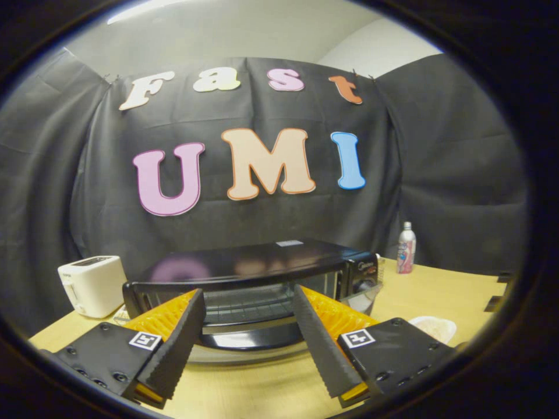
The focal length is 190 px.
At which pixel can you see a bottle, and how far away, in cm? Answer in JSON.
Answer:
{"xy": [406, 248], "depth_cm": 52.5}

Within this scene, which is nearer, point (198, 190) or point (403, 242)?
point (403, 242)

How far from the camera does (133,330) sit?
0.172ft

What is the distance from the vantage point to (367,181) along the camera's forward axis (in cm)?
84.9

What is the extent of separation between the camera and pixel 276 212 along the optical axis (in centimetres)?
71.9

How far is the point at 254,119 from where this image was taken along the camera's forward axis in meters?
0.711

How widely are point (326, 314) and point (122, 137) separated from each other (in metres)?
0.942

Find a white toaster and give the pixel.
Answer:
(92,286)

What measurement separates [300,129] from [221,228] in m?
0.576

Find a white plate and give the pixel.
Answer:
(436, 327)

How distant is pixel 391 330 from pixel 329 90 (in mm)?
1141

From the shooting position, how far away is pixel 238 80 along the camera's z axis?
2.298 ft

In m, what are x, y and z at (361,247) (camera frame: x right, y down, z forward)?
(0.394, 0.200, 0.832)

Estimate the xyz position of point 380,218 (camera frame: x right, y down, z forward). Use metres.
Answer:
(0.525, 0.047, 0.888)

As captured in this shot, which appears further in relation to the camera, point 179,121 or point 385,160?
point 385,160

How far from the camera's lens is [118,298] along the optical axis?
0.329 m

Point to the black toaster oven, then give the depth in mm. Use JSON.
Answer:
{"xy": [252, 276], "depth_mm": 182}

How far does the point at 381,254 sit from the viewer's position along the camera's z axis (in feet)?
2.960

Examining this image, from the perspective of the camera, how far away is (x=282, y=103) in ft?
2.454

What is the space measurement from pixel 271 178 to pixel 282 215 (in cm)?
16.2

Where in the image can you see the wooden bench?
[436,291]
